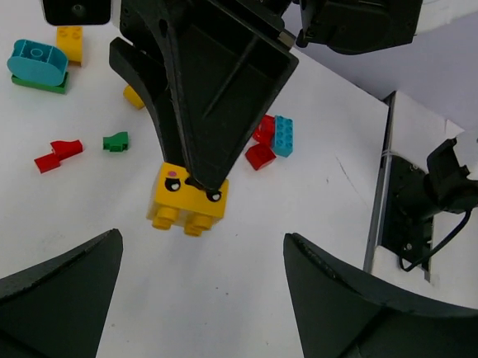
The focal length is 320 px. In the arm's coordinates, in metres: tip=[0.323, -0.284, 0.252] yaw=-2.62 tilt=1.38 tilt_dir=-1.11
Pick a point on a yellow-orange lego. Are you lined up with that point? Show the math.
Yellow-orange lego: pixel (179, 204)
Going straight down, the gripper lands at: (145, 314)
Offset right in the picture ≈ -0.014 m (as if seen from straight overhead; perspective puts the point's pixel right of the landing spot)
Offset up in the picture ≈ 0.008 m
Picture right, in the arm's axes = (cos(yaw), sin(yaw)) = (cos(-2.62), sin(-2.62)) = (-0.867, -0.498)
Picture up, in the arm's axes = (-sin(yaw), cos(yaw)) = (0.498, -0.867)
Move = offset right · picture right + offset up · picture up = -0.014 · (-0.867, -0.498) + 0.008 · (0.498, -0.867) = (0.016, 0.000) m
Goal = tip + move = (0.323, -0.284) + (0.016, 0.000) = (0.339, -0.284) m
Length of the move = √(0.016² + 0.000²) = 0.016 m
Lined up (within 0.02 m)? 0.016 < 0.02, so yes
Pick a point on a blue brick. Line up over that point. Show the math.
Blue brick: pixel (282, 142)
Going straight down, the gripper lands at: (145, 314)
Offset right in the picture ≈ 0.178 m
Offset up in the picture ≈ 0.259 m
Picture right, in the arm's axes = (cos(yaw), sin(yaw)) = (cos(-2.62), sin(-2.62)) = (-0.867, -0.498)
Picture up, in the arm's axes = (-sin(yaw), cos(yaw)) = (0.498, -0.867)
Move = offset right · picture right + offset up · picture up = 0.178 · (-0.867, -0.498) + 0.259 · (0.498, -0.867) = (-0.025, -0.313) m
Goal = tip + move = (0.323, -0.284) + (-0.025, -0.313) = (0.298, -0.597) m
Length of the move = √((-0.025)² + (-0.313)²) = 0.314 m
Lined up before moving (within 0.02 m)? 0.314 ≥ 0.02, so no
